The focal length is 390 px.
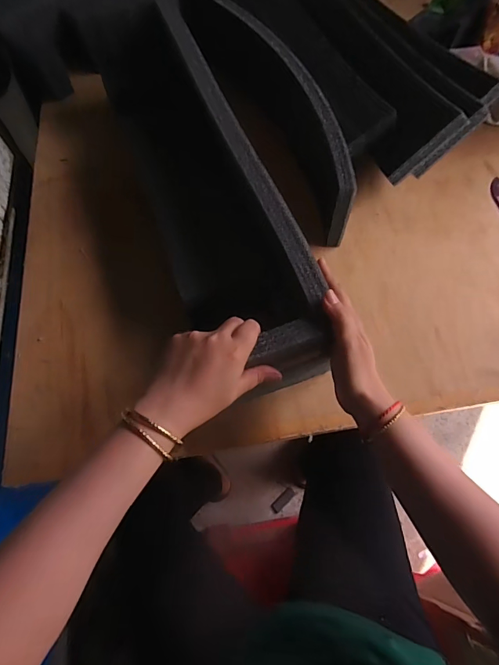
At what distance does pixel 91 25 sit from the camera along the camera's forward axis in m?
0.61

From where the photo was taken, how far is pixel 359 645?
44.5 cm

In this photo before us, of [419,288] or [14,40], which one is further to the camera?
[14,40]

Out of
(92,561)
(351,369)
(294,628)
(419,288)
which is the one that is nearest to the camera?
(92,561)

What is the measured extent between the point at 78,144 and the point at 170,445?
24.17 inches

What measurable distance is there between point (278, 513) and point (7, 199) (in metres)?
1.01

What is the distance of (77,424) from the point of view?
0.49m

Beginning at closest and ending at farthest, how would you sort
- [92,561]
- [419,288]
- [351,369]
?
[92,561]
[351,369]
[419,288]

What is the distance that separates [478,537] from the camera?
12.80 inches

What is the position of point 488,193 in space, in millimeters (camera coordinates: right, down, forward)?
(381, -221, 621)

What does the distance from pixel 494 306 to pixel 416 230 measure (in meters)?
0.16

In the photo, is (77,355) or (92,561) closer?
(92,561)

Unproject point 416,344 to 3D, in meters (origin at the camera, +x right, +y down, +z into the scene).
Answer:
(0.228, 0.015, 0.537)

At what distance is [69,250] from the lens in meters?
0.61

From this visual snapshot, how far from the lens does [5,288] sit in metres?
0.61

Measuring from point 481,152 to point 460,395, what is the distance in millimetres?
438

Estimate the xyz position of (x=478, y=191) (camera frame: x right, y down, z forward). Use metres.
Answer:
(0.366, -0.224, 0.622)

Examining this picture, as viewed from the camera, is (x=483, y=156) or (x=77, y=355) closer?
(x=77, y=355)

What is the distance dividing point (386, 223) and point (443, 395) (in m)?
0.28

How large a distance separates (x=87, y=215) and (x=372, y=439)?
1.813 ft

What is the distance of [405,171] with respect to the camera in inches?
22.54

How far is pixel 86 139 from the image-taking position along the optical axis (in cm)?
70.2

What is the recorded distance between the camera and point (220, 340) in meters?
0.36
